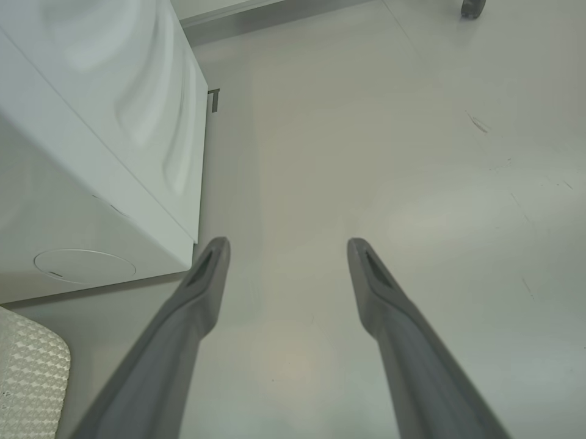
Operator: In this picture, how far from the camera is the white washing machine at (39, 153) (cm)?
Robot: 22.3
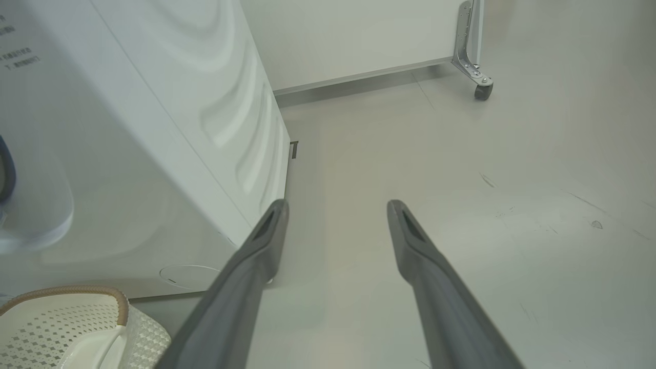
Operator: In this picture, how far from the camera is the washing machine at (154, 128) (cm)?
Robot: 24.4
